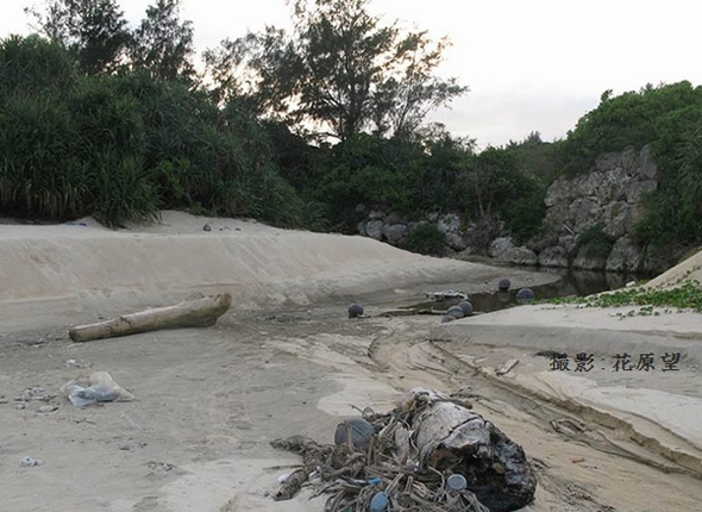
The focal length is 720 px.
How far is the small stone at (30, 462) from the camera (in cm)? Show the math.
Edges: (19, 462), (41, 462)
True size ≈ 14.6 cm
Size in pixels = 41 - 19 = 22 px
Depth = focal length · true size / size in pixels = 720 · 14.6 / 22 = 477.8 cm
